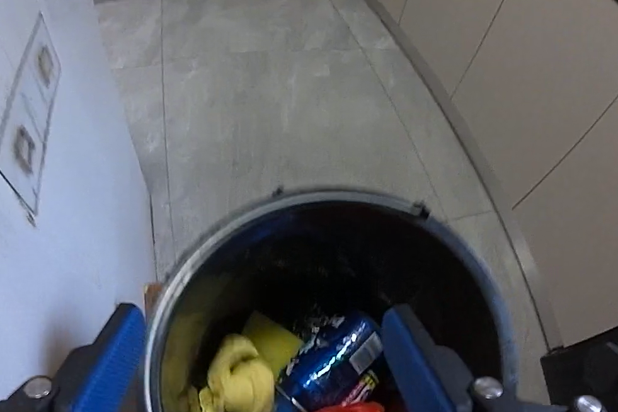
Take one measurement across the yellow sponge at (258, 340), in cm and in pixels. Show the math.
Actual size ~ 5.8 cm
Edges: (242, 329), (289, 361)
Size in pixels = sqrt((289 - 242)**2 + (361 - 329)**2) = 57 px
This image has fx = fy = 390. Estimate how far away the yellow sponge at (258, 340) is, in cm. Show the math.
Distance from the camera = focal length * actual size / size in pixels = 390 * 5.8 / 57 = 39.7 cm
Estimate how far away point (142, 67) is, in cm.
128.1
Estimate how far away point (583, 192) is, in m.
0.695
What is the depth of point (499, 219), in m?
1.052
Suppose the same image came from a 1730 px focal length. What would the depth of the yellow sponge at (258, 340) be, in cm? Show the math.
Distance from the camera = focal length * actual size / size in pixels = 1730 * 5.8 / 57 = 176.0 cm
